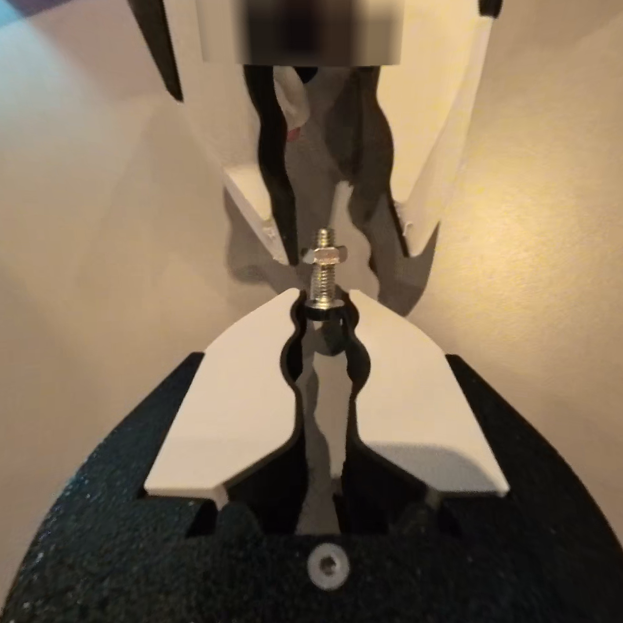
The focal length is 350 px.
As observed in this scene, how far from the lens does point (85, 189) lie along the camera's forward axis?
8.28 inches

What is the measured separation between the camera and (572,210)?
0.420ft

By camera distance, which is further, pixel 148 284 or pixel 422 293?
pixel 148 284

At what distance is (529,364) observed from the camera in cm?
12.5

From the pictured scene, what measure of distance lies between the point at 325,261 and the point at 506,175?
0.274 feet

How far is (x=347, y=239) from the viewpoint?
15.5cm

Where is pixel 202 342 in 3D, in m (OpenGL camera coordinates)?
(-0.051, -0.015, -0.169)

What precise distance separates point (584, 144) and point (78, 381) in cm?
25.2

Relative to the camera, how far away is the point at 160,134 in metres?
0.20

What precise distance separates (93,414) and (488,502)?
188 millimetres

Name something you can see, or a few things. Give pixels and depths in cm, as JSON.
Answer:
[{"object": "silver hex nut", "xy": [321, 254], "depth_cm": 11.7}, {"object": "silver bolt", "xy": [319, 279], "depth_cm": 12.1}, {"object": "beige table", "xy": [588, 217], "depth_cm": 12.6}]

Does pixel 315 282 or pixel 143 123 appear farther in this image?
pixel 143 123

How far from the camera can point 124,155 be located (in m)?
0.20

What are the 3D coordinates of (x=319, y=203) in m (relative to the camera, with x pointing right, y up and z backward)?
(0.004, 0.049, -0.162)

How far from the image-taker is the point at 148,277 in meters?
0.19

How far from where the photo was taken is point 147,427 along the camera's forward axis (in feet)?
0.25

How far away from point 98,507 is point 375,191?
0.466 ft
